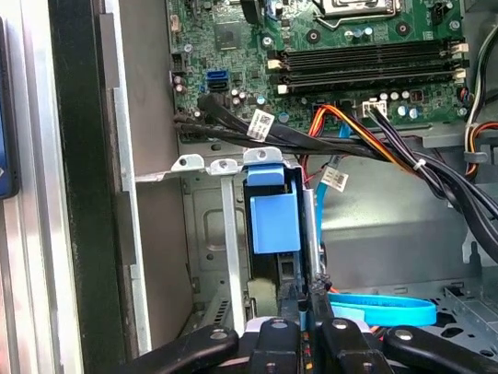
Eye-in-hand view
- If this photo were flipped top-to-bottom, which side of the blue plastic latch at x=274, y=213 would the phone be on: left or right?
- Left
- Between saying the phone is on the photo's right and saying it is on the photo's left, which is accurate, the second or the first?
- The second
